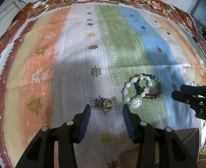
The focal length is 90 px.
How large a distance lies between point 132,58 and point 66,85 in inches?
5.94

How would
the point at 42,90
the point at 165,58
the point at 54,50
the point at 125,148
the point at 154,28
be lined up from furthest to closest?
the point at 154,28
the point at 165,58
the point at 54,50
the point at 42,90
the point at 125,148

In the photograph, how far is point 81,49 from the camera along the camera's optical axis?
0.183 meters

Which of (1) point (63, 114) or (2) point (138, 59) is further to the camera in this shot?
(2) point (138, 59)

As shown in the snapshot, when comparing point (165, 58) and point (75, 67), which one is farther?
point (165, 58)

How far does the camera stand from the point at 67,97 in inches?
5.70

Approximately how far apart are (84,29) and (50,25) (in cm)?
15.5

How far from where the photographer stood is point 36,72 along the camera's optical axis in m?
0.157

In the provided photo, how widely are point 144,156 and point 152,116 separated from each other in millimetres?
126

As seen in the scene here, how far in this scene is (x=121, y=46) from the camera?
19.6 centimetres

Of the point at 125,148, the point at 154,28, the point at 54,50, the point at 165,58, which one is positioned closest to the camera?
the point at 125,148

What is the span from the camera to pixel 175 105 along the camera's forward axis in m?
0.153

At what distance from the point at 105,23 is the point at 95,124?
10.96 inches

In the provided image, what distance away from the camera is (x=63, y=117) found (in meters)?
0.130

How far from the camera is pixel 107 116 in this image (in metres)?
0.138

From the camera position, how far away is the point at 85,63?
170 millimetres

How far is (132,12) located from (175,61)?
0.316 metres

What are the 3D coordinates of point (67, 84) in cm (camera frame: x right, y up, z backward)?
(-6.6, 0.0, -15.3)

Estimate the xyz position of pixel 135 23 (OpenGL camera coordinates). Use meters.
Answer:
(0.119, 0.233, -0.262)

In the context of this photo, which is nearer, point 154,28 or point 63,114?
point 63,114

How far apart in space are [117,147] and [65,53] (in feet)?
0.702

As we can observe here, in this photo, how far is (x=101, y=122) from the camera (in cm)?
13.4

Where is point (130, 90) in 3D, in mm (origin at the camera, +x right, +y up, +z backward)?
(51, -13, -159)
